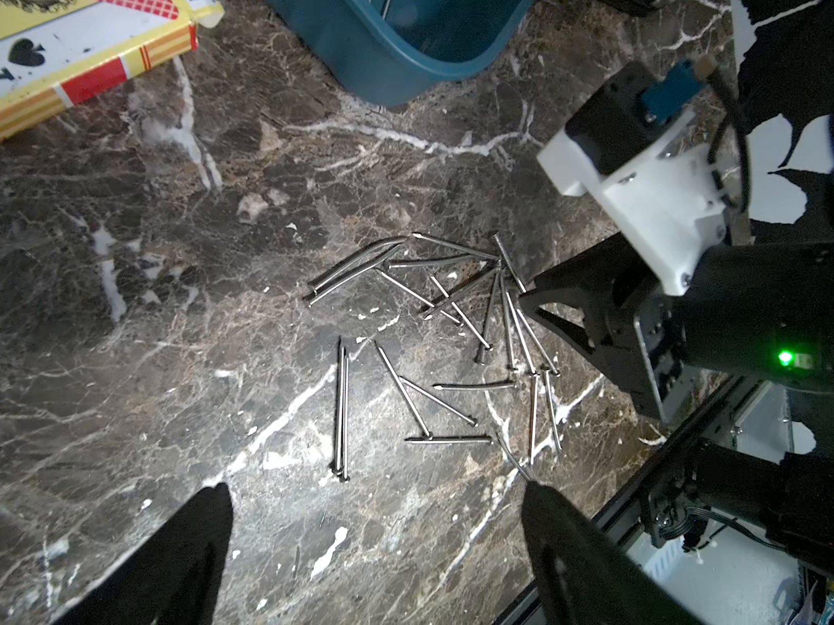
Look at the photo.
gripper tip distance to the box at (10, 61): 19.1 cm
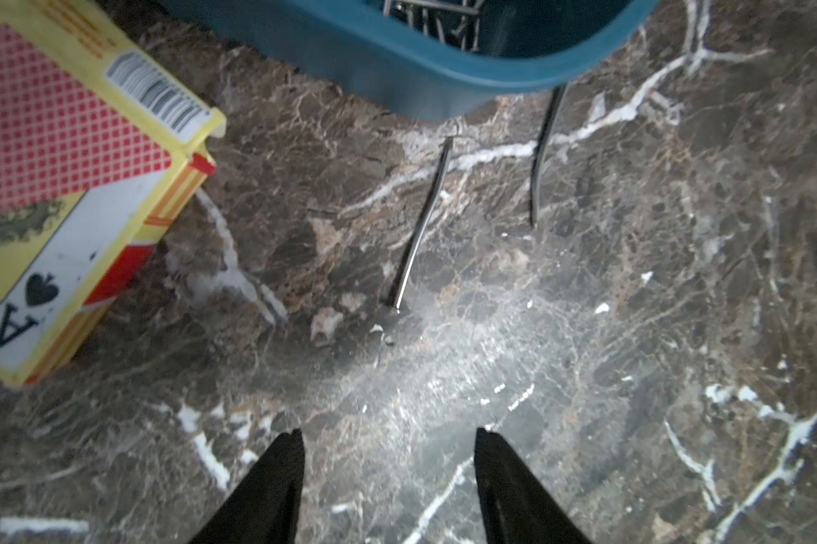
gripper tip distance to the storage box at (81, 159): 12.9 cm
